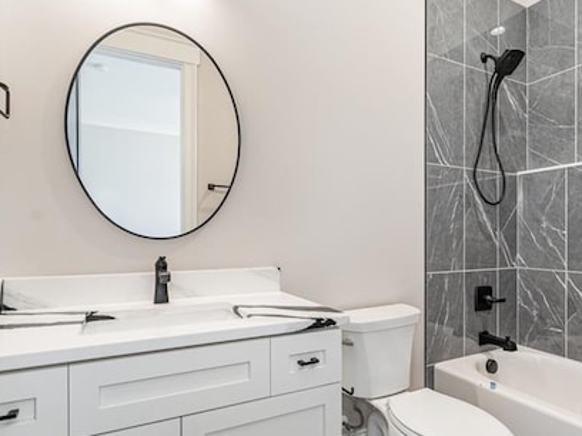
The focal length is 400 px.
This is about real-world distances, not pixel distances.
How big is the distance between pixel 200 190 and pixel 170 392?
0.79m

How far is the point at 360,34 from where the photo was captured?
193 cm

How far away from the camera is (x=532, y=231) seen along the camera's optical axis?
7.53ft

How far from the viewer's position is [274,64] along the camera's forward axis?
173 cm

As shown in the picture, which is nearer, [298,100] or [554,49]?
[298,100]

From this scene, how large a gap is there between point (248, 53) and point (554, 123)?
1758 millimetres

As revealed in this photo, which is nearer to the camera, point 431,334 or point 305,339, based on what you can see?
point 305,339

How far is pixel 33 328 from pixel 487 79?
2413mm

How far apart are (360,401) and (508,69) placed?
6.24 feet

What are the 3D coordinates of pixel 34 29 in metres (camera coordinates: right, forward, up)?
(-0.81, 1.37, 0.60)

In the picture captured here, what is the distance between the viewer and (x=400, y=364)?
1.68 meters

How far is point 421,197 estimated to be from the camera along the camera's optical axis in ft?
6.76

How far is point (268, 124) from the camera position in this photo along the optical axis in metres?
1.71

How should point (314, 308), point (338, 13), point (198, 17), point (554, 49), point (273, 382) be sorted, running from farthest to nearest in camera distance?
point (554, 49), point (338, 13), point (198, 17), point (314, 308), point (273, 382)

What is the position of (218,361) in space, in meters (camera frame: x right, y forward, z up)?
(-0.18, 1.03, -0.37)

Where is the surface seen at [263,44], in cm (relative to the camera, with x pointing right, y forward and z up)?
(-11, 171, 71)

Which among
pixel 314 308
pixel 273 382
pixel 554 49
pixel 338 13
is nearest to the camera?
pixel 273 382

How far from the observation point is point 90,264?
1406 millimetres

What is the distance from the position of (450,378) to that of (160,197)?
162 centimetres

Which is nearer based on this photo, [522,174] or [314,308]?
[314,308]

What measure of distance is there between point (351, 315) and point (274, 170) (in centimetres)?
69

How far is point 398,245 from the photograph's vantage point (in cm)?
198

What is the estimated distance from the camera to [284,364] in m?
1.13
